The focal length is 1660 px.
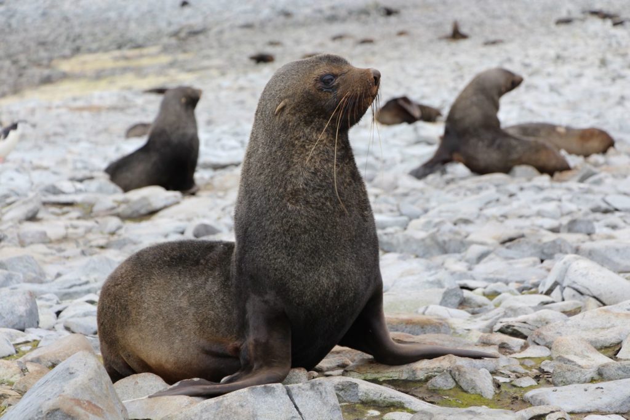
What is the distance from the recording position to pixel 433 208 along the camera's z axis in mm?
15242

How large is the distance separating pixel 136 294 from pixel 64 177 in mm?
12186

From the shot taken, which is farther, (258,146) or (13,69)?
(13,69)

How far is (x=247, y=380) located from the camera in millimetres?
6687

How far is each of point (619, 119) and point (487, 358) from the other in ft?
49.3

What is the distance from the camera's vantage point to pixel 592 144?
19.4m

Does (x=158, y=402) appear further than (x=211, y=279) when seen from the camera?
No

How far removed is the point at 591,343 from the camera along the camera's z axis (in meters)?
7.32

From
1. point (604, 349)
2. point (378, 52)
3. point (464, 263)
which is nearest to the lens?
point (604, 349)

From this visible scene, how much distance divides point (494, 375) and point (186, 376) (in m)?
1.52

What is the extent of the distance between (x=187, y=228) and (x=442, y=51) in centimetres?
2636

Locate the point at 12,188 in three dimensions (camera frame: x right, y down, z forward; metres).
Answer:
(-3.35, -0.24, 18.44)

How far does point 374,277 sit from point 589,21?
37.7 m

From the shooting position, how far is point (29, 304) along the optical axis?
9.01m

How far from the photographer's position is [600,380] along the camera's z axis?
6.50m

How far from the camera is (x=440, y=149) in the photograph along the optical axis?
1937 cm

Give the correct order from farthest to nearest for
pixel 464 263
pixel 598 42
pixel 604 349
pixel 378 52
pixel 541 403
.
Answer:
pixel 378 52
pixel 598 42
pixel 464 263
pixel 604 349
pixel 541 403

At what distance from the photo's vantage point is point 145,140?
1005 inches

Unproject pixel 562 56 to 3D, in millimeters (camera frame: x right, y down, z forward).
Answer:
(4942, -3063, 33219)

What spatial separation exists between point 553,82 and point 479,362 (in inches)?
847

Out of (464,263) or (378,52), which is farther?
(378,52)

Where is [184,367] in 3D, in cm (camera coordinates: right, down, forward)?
(-60, 72, 763)

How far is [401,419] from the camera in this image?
593 cm
